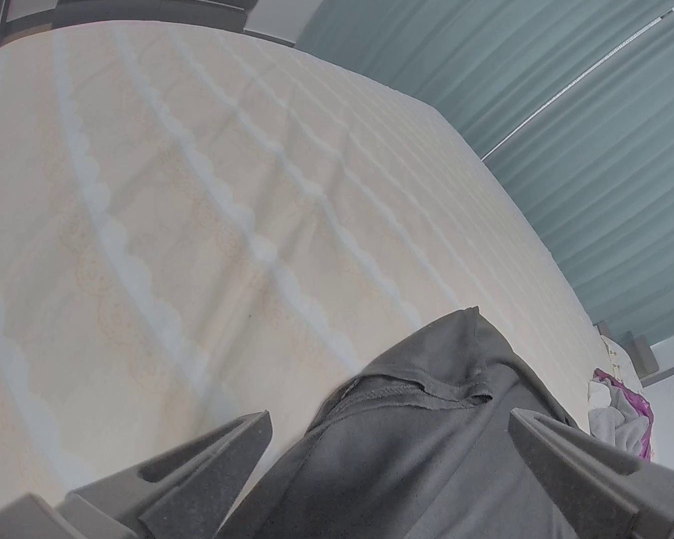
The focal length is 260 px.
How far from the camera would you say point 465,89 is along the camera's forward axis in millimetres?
1184

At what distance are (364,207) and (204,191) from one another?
0.491ft

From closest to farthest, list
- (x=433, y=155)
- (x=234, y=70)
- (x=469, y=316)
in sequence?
(x=469, y=316), (x=234, y=70), (x=433, y=155)

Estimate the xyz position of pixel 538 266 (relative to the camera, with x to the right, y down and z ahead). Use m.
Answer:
(0.582, -0.020, 0.616)

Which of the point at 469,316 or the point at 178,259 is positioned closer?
the point at 178,259

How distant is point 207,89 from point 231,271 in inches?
8.52

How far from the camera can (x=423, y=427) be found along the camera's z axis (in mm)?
145

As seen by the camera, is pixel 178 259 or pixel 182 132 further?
pixel 182 132

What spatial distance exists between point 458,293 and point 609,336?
177.8cm

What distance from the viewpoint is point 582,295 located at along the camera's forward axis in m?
1.160

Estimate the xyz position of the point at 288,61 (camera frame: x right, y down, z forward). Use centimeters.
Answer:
(-10.0, -36.4, 39.6)

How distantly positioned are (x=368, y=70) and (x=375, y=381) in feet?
6.277

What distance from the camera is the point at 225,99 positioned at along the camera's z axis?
24.0 centimetres

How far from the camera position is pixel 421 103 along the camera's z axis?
0.921m

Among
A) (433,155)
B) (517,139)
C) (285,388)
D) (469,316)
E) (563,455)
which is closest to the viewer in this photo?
(563,455)

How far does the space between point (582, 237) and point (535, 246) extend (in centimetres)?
78.4

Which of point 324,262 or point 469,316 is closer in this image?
point 324,262

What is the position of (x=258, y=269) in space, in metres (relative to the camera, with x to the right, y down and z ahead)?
(-0.049, 0.000, 0.162)

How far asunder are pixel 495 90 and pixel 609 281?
1324 mm

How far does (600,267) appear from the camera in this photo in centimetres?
104.2

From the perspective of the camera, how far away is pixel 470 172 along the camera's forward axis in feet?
2.228

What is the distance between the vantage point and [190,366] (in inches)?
4.52

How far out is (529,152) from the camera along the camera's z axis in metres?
1.102
